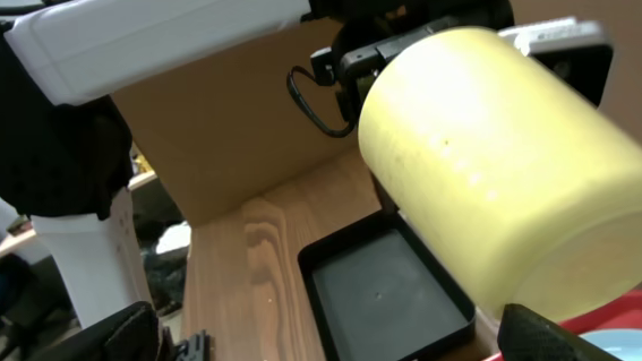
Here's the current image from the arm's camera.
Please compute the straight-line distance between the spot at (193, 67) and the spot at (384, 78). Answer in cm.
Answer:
Roughly 72.6 centimetres.
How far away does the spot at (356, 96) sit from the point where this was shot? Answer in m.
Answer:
Roughly 0.202 metres.
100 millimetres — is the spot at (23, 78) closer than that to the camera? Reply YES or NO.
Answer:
NO.
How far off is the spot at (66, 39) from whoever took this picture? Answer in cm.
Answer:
Roughly 22.1 centimetres.
